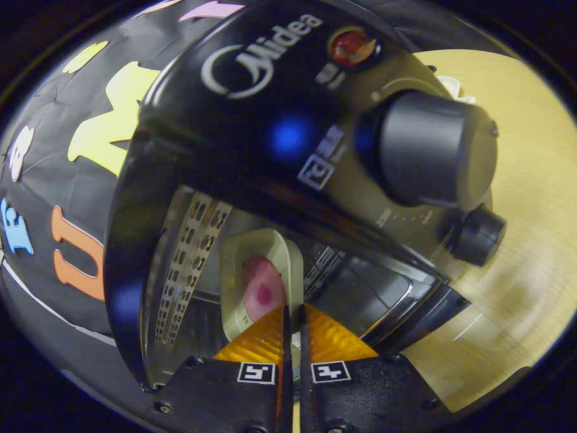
Say which is more distant from the camera: the spot at pixel (209, 221) or the spot at pixel (407, 248). Answer: The spot at pixel (209, 221)
Find the distance between the spot at pixel (373, 342) and the spot at pixel (407, 248). Answer: Approx. 13.1 cm
Which is nearer in depth, the spot at pixel (373, 342) or the spot at pixel (257, 353)? Answer: The spot at pixel (257, 353)
What's the range from the camera to the spot at pixel (319, 269)? Answer: Approx. 24.2 cm
depth from camera for the spot at pixel (218, 214) Answer: Approx. 14.8 cm
